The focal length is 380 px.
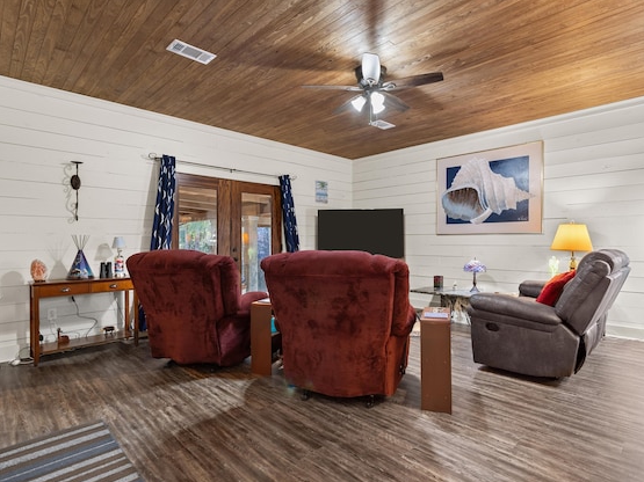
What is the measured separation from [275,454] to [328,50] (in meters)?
2.91

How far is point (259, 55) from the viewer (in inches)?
126

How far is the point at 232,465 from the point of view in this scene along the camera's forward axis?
197 centimetres

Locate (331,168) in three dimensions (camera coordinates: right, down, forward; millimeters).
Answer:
(170, -1280, 6723)

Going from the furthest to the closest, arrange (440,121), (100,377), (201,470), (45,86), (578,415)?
(440,121) → (45,86) → (100,377) → (578,415) → (201,470)

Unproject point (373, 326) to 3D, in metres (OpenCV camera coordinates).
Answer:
(0.33, 0.55, 2.43)

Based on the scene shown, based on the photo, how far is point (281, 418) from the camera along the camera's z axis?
2432 millimetres

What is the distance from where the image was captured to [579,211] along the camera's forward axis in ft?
14.5

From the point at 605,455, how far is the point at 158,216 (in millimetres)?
4525

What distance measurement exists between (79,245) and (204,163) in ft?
5.88

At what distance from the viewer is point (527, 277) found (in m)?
4.83

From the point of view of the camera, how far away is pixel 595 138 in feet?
14.1

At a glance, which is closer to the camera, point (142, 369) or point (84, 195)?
point (142, 369)

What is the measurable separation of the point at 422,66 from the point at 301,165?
3.19 metres

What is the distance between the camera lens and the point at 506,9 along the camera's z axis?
2535mm

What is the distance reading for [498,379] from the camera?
305cm

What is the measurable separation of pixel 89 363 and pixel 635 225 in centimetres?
572

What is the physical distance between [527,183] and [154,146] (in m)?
4.70

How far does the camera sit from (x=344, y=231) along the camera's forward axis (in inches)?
248

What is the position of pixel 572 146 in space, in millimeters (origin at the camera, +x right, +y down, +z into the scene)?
(3001, -1131, 4477)

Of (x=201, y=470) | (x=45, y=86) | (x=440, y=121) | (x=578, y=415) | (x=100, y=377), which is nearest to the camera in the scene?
(x=201, y=470)

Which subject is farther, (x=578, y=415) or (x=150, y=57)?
(x=150, y=57)

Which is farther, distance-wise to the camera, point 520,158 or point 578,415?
point 520,158
